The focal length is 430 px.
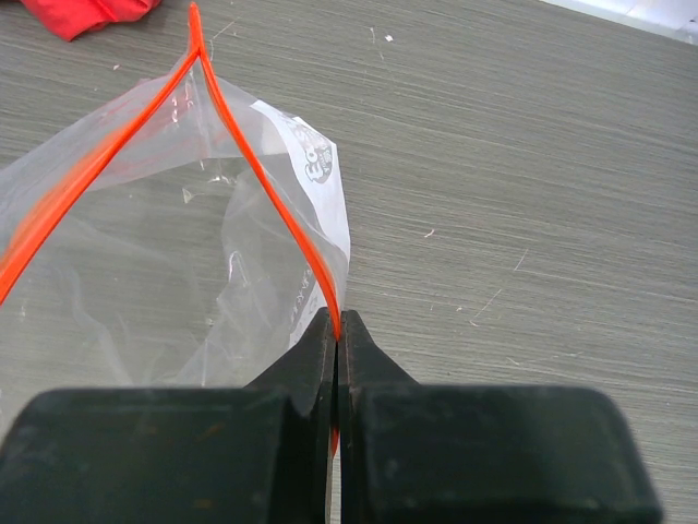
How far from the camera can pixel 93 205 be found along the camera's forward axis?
13.59 inches

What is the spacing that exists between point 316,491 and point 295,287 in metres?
0.29

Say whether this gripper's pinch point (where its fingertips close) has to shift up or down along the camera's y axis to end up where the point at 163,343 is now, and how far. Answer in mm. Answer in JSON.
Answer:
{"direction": "down", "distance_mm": 41}

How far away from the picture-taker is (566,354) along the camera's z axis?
0.39 meters

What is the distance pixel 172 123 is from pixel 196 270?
133mm

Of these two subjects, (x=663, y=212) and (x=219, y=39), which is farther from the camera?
(x=663, y=212)

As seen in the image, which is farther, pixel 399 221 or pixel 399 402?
pixel 399 221

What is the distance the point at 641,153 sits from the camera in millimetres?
460

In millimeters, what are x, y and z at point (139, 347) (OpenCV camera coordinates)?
(-156, 62, 326)

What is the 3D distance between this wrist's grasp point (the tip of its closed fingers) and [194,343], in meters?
0.22

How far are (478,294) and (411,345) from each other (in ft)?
0.26

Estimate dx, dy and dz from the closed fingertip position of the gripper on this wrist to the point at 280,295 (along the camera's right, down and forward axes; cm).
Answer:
(-4.9, 0.5, 20.0)

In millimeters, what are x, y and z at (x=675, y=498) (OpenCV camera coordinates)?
(292, 203, 374)

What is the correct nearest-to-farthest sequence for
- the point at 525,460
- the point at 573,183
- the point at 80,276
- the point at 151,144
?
1. the point at 525,460
2. the point at 80,276
3. the point at 151,144
4. the point at 573,183

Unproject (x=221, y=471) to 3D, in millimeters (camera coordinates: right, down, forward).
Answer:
(-9, 15, 31)

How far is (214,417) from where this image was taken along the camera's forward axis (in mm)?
33

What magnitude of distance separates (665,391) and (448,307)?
0.739 ft

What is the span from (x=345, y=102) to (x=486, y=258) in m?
0.20

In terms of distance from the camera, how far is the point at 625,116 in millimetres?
469

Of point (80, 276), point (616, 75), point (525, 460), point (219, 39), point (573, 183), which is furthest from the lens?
point (616, 75)

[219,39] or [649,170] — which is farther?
[649,170]

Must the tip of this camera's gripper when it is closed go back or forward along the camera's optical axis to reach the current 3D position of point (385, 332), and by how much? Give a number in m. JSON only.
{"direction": "forward", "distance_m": 0.214}

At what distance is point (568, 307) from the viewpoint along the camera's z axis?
400mm

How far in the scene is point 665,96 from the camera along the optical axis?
486 mm

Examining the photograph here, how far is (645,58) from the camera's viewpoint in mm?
495

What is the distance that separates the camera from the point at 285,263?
356 mm

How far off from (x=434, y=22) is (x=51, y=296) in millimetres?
445
